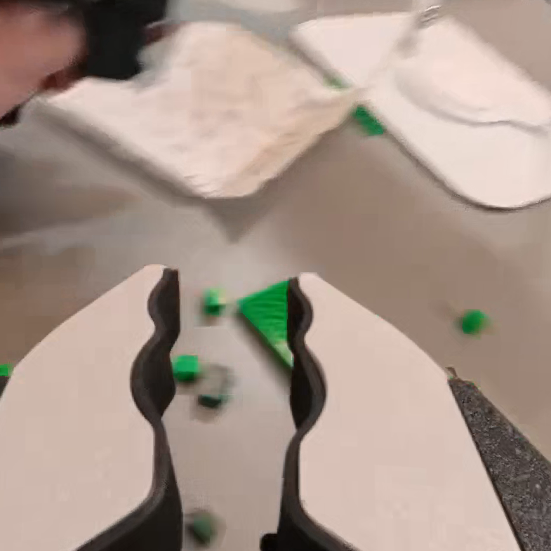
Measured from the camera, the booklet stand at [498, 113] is 0.43 meters away.
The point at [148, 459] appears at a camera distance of 0.08 meters.
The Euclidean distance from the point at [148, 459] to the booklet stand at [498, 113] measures 0.42 meters.
